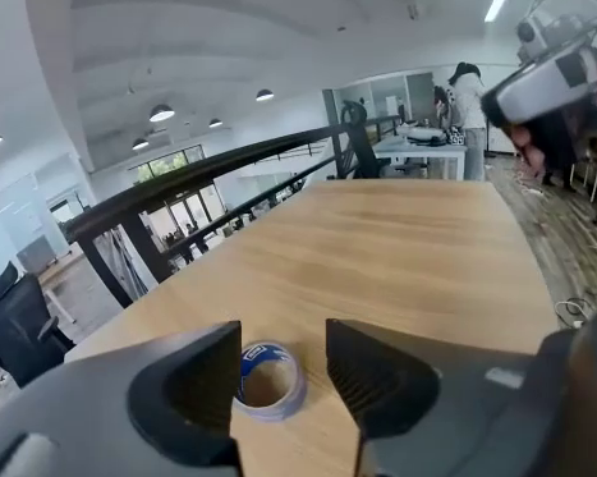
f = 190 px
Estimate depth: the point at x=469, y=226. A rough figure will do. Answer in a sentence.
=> It's roughly 41 cm from the lens.
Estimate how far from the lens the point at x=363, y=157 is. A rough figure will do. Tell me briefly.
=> Roughly 113 cm from the viewpoint.
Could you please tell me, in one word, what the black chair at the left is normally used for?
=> Sitting
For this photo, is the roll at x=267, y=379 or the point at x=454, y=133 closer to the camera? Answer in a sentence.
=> It looks like the roll at x=267, y=379 is nearer.
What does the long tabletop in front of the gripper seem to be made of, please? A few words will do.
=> Light-coloured wood
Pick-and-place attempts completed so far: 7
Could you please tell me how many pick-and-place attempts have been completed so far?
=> So far, 7 pick-and-place attempts have been completed.
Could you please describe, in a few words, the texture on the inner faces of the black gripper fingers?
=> Ridged, with parallel grooves
